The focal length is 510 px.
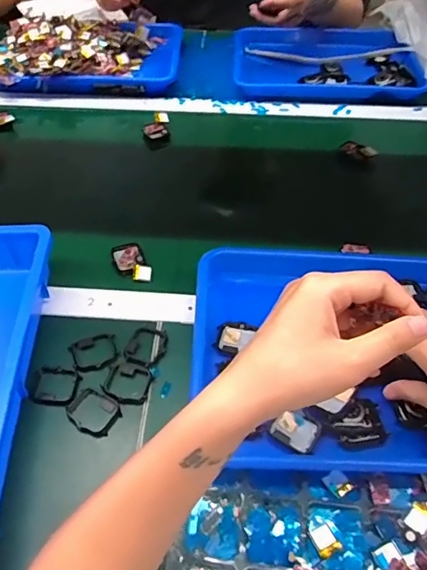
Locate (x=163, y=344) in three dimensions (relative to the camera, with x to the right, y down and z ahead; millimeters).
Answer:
(-52, 61, 527)

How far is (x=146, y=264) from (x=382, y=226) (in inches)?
27.75

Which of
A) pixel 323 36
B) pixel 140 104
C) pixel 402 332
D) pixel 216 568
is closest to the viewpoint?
pixel 402 332

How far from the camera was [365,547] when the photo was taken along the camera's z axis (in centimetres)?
40.5

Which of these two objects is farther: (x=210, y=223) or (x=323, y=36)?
(x=210, y=223)

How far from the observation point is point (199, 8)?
1032 mm

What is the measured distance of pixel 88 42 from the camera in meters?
0.867

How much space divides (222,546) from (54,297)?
313 mm

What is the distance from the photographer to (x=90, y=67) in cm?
84.4

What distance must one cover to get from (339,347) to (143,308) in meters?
0.314

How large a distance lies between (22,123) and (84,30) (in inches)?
7.64

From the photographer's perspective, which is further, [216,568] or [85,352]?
[85,352]

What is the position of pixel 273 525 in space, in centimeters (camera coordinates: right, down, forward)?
(4.9, 19.6, 41.6)

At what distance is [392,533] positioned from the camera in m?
0.409

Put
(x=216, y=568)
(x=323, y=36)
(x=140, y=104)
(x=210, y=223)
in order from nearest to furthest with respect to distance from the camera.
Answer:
(x=216, y=568) < (x=140, y=104) < (x=323, y=36) < (x=210, y=223)

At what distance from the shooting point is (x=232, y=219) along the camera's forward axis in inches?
52.38

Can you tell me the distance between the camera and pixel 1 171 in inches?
55.44

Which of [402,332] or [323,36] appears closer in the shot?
[402,332]

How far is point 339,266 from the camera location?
581 millimetres

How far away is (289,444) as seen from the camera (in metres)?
0.442

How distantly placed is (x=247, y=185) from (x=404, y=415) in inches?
33.72

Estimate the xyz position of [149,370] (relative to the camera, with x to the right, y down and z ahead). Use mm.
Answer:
(-63, 85, 504)

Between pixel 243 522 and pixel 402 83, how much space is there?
0.679 meters
